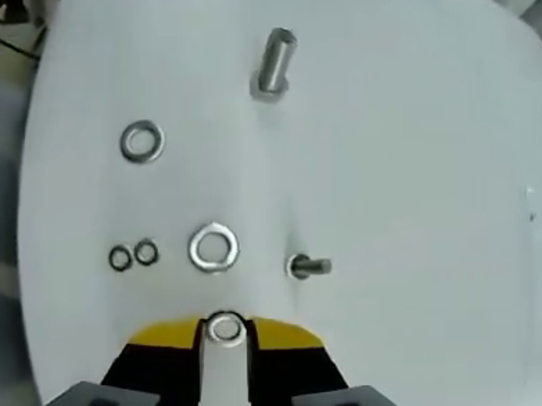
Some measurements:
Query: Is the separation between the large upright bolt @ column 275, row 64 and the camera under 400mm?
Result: yes
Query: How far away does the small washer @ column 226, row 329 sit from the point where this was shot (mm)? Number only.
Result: 123
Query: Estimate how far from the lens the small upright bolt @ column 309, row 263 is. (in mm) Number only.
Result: 179
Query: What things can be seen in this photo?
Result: Two bolts, several metal rings that look like washers, and a black and yellow gripper over a white surface.
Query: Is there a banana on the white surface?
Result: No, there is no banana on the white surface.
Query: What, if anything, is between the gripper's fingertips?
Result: A silvery metal ring that looks like a washer is between the fingertips.
